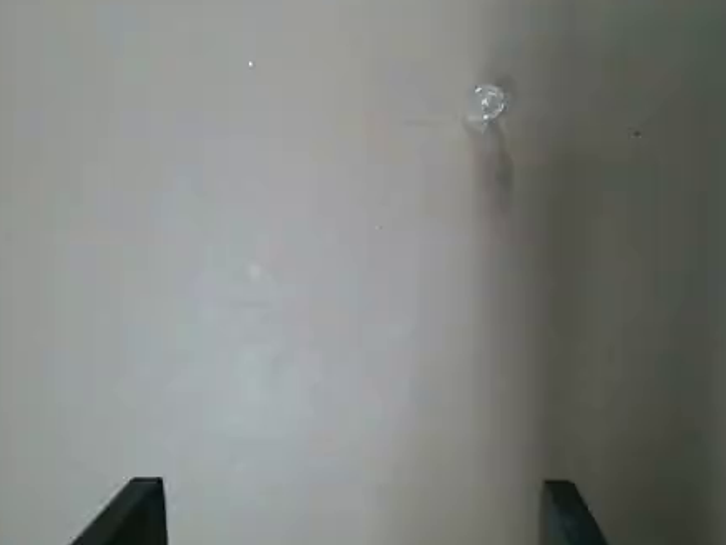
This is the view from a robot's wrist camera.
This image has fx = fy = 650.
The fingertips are 41.6 centimetres off the work surface.
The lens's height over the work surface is 56.3 centimetres.
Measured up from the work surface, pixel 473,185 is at 0.0 centimetres.
